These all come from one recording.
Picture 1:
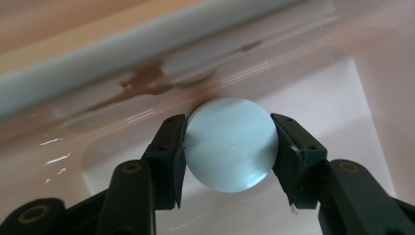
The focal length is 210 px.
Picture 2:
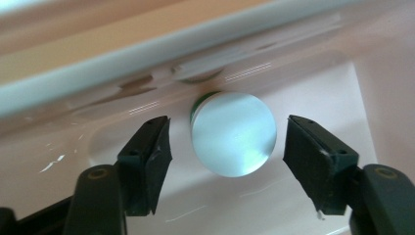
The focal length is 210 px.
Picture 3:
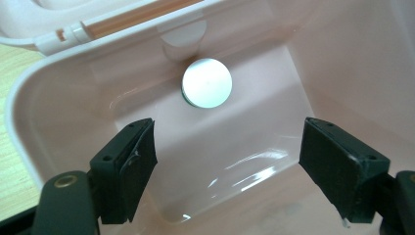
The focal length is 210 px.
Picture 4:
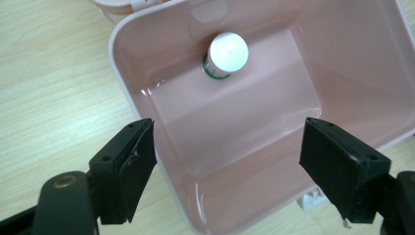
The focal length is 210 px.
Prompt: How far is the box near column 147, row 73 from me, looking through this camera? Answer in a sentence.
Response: From where the picture was taken, the box near column 147, row 73 is about 253 millimeters away.

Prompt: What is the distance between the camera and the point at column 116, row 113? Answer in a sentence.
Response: In this image, the depth of the point at column 116, row 113 is roughly 249 millimeters.

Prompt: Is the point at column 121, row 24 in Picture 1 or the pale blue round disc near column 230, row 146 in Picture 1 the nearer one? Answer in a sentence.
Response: Of the point at column 121, row 24 in Picture 1 and the pale blue round disc near column 230, row 146 in Picture 1, the lower depth value goes to the pale blue round disc near column 230, row 146 in Picture 1.

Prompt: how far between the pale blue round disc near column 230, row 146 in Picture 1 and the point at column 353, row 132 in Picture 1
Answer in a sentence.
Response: The vector from the pale blue round disc near column 230, row 146 in Picture 1 to the point at column 353, row 132 in Picture 1 has a length of 127 millimeters.

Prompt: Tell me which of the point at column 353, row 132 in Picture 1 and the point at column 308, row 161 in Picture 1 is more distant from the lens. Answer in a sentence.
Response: Checking the point at column 353, row 132 in Picture 1 against the point at column 308, row 161 in Picture 1, the farther from the camera turns out to be the point at column 353, row 132 in Picture 1.

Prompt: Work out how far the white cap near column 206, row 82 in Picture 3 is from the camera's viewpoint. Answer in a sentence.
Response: The range from the camera to the white cap near column 206, row 82 in Picture 3 is 171 millimeters.

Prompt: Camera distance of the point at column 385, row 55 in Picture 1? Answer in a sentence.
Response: Along the camera's viewing axis, the point at column 385, row 55 in Picture 1 is 133 millimeters out.

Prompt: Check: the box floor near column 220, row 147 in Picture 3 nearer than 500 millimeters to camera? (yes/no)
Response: Yes

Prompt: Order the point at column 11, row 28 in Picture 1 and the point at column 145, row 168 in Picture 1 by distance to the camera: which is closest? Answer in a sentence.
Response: Comparing the point at column 11, row 28 in Picture 1 with the point at column 145, row 168 in Picture 1, the nearer to the camera is the point at column 145, row 168 in Picture 1.

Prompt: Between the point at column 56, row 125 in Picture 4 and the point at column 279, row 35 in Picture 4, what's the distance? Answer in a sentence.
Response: The 3D distance between the point at column 56, row 125 in Picture 4 and the point at column 279, row 35 in Picture 4 comes to 294 millimeters.

